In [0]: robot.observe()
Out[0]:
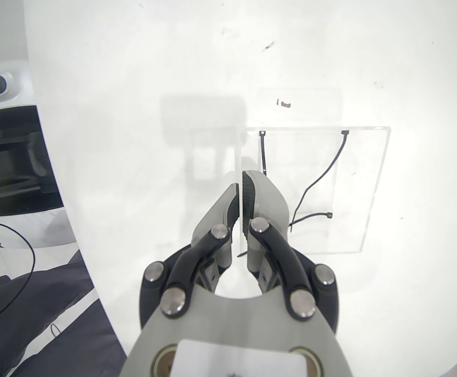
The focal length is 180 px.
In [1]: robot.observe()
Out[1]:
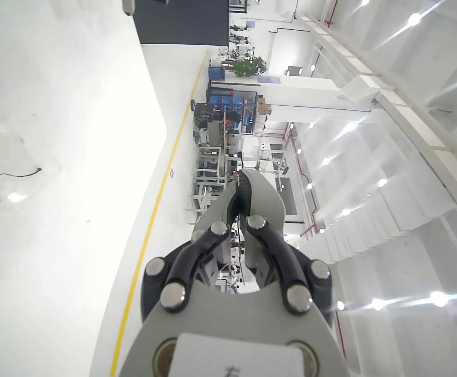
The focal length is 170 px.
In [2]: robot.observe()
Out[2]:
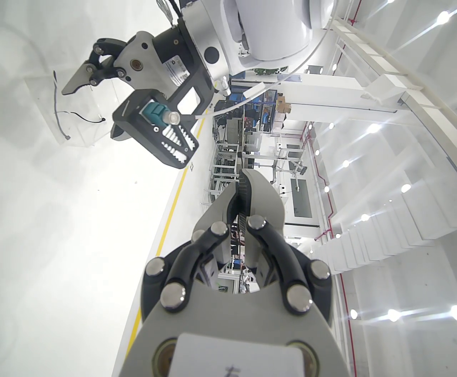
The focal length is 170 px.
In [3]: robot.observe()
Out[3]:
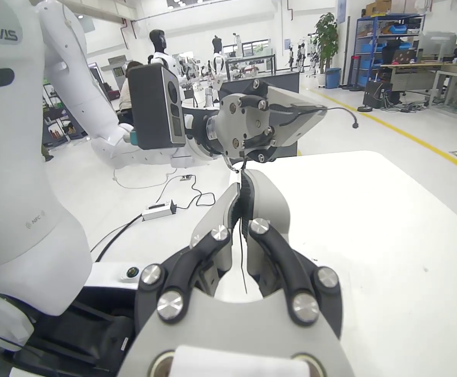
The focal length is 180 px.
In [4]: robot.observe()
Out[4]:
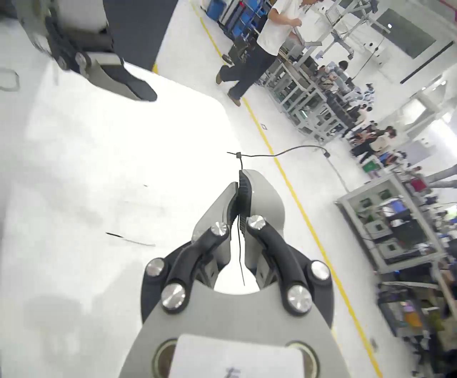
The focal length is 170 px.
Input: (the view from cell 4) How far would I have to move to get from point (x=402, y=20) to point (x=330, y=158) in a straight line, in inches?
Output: ~175.6 inches
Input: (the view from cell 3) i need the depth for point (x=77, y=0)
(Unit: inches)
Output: ~148.2 inches
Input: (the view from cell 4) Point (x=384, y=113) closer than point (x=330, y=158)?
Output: no
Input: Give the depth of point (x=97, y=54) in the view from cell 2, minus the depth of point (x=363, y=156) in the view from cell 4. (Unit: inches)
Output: -203.4 inches
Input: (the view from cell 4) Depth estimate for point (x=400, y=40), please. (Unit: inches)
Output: ~166.5 inches
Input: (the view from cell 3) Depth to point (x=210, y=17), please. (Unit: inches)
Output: ~203.5 inches
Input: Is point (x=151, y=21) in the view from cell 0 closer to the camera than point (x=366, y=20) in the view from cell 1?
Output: yes
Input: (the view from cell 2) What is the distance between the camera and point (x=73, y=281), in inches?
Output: ~9.8 inches
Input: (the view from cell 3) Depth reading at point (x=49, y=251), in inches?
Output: ~12.8 inches
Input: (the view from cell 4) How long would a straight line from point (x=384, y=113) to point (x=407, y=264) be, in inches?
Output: ~186.2 inches
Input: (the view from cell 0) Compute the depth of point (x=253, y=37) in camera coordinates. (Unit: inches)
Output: ~4.8 inches
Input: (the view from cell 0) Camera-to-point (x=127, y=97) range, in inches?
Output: ~5.4 inches
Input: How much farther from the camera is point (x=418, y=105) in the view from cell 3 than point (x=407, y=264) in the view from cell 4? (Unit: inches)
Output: 26.2 inches
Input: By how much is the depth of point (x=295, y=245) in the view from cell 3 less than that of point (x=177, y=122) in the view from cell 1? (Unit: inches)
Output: 97.9 inches
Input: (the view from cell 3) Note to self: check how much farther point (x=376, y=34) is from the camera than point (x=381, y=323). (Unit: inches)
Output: ~123.4 inches
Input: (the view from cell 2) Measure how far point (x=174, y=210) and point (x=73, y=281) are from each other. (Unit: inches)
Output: ~84.3 inches
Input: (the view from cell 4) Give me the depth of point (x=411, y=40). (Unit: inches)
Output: ~161.7 inches
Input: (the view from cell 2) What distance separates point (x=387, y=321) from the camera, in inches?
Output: ~139.8 inches
